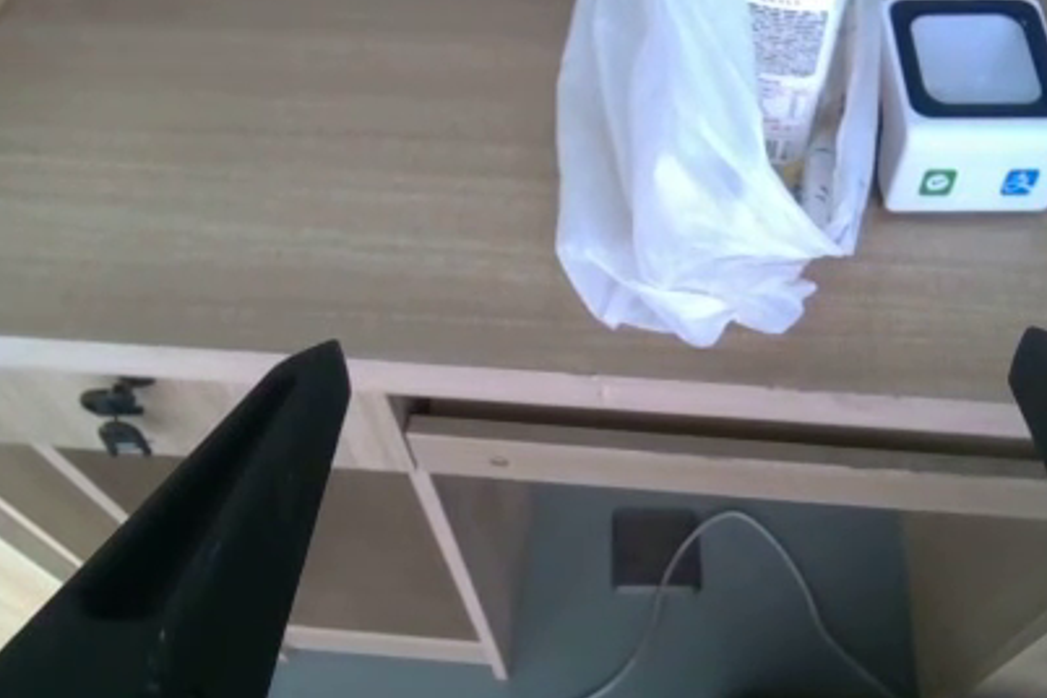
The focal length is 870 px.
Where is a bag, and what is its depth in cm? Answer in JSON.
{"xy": [691, 240], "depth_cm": 35.6}
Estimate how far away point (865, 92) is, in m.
0.44
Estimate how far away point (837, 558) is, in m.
1.09
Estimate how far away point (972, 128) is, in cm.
43.2
